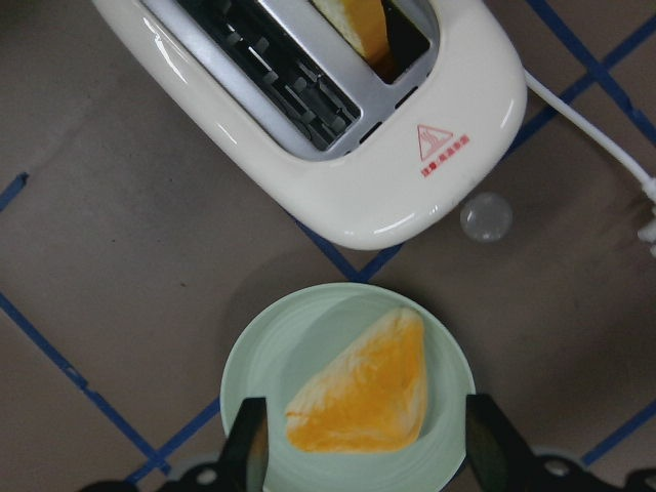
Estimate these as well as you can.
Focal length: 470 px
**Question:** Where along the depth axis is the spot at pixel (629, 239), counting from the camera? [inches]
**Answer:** 14.3 in

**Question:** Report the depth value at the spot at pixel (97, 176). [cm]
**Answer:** 38.5 cm

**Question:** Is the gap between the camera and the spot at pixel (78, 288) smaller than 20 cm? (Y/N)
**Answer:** N

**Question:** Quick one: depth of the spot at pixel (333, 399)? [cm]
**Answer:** 35.1 cm

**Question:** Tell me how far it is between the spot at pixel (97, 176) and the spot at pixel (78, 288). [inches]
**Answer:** 3.8 in

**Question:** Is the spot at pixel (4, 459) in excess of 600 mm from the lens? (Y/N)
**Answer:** N

